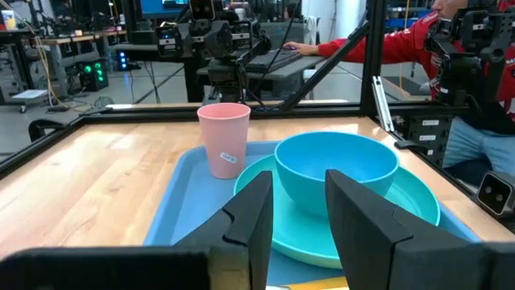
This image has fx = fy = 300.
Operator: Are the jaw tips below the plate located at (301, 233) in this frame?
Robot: No.
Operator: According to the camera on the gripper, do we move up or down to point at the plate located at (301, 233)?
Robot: Down.
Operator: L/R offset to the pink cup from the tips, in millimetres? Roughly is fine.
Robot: About 83 millimetres left.
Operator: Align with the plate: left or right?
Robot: Should be right.
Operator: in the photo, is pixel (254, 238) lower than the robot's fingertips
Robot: Yes.
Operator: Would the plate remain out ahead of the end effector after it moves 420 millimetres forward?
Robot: no
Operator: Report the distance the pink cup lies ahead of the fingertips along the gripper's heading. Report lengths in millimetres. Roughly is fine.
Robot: Something like 317 millimetres.
